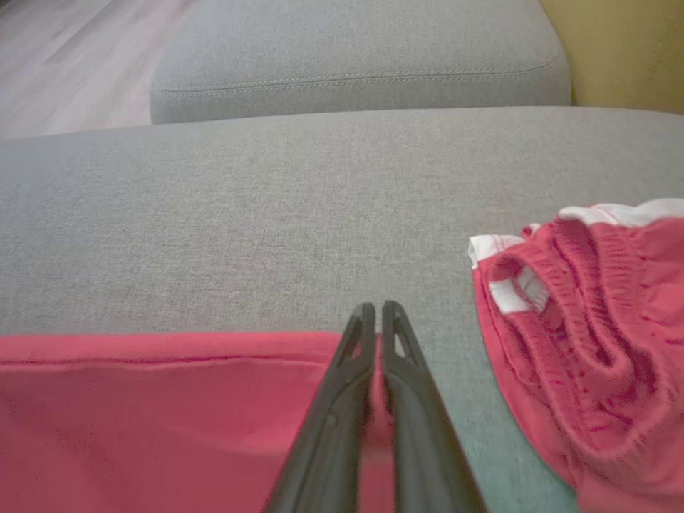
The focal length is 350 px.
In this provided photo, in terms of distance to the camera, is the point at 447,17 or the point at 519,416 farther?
the point at 447,17

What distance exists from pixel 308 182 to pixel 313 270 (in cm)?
7.7

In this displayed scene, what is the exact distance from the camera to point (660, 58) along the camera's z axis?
339 mm

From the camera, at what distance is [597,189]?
22.0cm

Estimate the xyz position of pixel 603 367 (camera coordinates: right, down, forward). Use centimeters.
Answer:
(9.6, 4.0, 11.6)

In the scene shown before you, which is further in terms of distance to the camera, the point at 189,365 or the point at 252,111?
the point at 252,111

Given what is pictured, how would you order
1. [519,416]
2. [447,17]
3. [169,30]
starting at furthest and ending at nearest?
1. [169,30]
2. [447,17]
3. [519,416]

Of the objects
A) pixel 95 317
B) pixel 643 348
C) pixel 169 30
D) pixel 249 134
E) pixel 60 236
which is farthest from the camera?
pixel 169 30

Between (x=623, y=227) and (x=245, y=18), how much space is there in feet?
1.70

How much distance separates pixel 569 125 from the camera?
27.8cm

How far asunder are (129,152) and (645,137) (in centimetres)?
42.0

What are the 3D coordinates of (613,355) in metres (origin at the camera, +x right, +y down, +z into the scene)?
(0.102, 0.037, 0.120)

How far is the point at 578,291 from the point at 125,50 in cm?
174.6

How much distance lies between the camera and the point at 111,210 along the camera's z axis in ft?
0.83

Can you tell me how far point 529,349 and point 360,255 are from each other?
10.1cm

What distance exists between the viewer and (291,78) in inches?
17.09

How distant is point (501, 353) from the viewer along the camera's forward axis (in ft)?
0.51

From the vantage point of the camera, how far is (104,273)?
0.712 feet

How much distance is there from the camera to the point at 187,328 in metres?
0.19

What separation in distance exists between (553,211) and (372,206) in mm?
113

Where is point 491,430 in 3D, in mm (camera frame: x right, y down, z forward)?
(64, 75, 140)

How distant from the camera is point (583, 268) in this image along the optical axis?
0.15 meters

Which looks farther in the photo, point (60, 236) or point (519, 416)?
point (60, 236)
